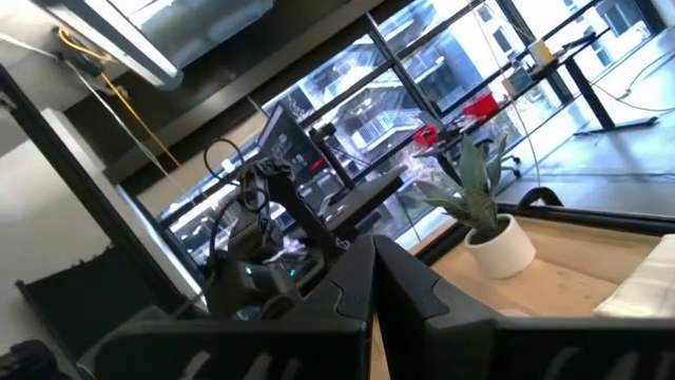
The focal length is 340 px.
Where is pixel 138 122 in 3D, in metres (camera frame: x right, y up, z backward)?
(-1.907, 0.638, -3.164)

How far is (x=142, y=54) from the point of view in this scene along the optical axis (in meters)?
1.866

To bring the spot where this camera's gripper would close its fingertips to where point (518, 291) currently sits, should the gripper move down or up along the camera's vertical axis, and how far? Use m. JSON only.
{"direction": "down", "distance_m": 0.142}

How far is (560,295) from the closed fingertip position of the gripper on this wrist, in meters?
0.492

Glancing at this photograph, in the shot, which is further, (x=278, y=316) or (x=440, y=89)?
(x=440, y=89)

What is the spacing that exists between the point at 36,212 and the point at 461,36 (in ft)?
13.254

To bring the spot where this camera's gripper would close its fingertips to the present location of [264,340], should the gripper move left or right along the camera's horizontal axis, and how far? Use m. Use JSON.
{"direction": "left", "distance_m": 0.019}

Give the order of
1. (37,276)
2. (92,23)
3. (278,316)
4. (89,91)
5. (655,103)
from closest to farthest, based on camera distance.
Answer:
(278,316) → (92,23) → (37,276) → (655,103) → (89,91)

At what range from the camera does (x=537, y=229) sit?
0.665m

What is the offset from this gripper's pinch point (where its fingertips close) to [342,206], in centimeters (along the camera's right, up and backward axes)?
(-1.5, -4.8, -142.8)

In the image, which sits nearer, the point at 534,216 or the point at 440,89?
the point at 534,216

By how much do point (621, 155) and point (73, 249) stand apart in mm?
4143

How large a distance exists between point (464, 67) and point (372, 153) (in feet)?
4.322

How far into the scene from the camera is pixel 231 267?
40.2 centimetres

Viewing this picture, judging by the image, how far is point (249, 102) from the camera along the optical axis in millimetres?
3370

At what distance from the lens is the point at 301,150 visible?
1.508m

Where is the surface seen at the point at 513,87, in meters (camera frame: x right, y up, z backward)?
(1.318, 0.809, -2.637)

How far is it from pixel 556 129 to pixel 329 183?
286.5 cm

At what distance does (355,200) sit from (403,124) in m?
2.182

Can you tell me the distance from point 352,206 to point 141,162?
8.676 ft

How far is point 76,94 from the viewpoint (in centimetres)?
300.7

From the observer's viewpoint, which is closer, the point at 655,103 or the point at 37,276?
the point at 37,276

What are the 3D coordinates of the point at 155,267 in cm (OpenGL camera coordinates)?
(-41.0, -16.6, -74.2)

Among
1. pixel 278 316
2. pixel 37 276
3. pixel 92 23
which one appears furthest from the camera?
pixel 37 276

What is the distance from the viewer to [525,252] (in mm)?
587

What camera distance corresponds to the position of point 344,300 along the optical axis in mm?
65

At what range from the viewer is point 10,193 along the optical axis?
2488 millimetres
